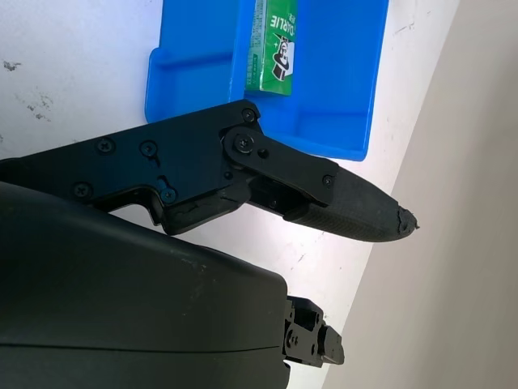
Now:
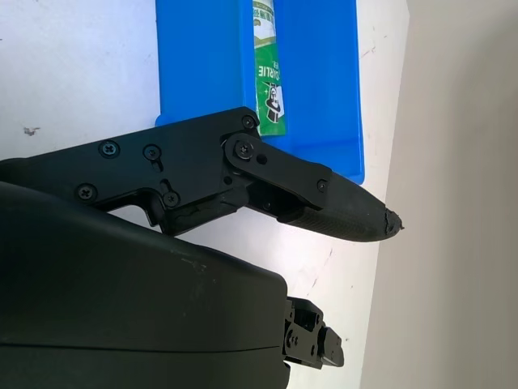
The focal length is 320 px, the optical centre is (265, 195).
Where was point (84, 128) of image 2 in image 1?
[71, 57]
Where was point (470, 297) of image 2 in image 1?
[459, 291]
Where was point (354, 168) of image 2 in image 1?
[358, 145]
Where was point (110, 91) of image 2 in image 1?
[103, 20]
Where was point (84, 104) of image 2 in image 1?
[73, 31]
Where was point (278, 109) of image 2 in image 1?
[286, 66]
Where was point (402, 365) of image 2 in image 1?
[378, 342]
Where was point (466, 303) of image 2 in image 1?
[454, 295]
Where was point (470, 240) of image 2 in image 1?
[473, 235]
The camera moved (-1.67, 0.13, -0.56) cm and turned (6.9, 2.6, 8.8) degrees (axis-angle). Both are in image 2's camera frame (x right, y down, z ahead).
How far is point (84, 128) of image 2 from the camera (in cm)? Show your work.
Match in image 1: (71, 57)
Lens distortion: small
With the camera's turn undone = (71, 57) rotated by (-6.9, -2.6, -8.8) degrees = (43, 129)
Parallax in x = 43 - 84 = -41 px
Pixels from centre = 43 - 265 = -222 px
Depth = (focal length * move right - pixels from centre * move ahead) / parallax = (320 * (-1.67) - (-222) * (-0.56)) / (-41) = (-534.4 - 124.32) / (-41) = -658.72 / (-41) = 16.1 cm
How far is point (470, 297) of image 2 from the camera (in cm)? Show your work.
Match in image 1: (459, 291)
Lens distortion: small
With the camera's turn undone = (459, 291) rotated by (-6.9, -2.6, -8.8) degrees = (462, 301)
Parallax in x = 462 - 470 = -8 px, too small to triangulate
Estimated depth: about 51.3 cm
